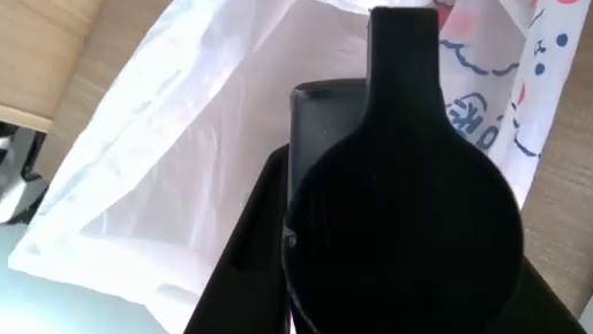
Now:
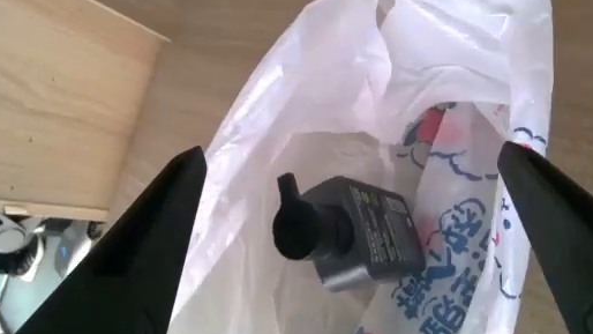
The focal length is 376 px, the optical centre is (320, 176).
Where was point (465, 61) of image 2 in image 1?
out of view
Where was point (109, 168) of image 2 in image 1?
[58, 69]
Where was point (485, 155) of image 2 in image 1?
[494, 48]
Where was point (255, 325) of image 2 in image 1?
[223, 228]
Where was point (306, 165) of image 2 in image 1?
[294, 59]
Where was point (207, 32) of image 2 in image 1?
out of view
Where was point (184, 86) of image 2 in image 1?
out of view
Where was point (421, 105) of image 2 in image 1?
out of view
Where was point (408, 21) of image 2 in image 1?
out of view
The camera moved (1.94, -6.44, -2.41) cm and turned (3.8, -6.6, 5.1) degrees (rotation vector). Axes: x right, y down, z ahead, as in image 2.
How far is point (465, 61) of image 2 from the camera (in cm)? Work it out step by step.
Same point in image 1: out of view, so can't triangulate
Depth by eye ≈ 20.3 cm
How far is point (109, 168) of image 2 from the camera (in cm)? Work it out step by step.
Same point in image 1: (58, 69)
Lens distortion: small
Without the rotation = (58, 69) rotated by (-3.8, 6.6, -5.1) degrees = (114, 122)
Parallax in y = 122 - 168 = -46 px
Pixels from centre = 122 - 176 = -54 px
Depth = (focal length · move down - pixels from centre · move ahead) / parallax = (376 · (-6.44) - (-54) · (-2.41)) / (-46) = (-2421.44 - 130.14) / (-46) = -2551.58 / (-46) = 55.5 cm
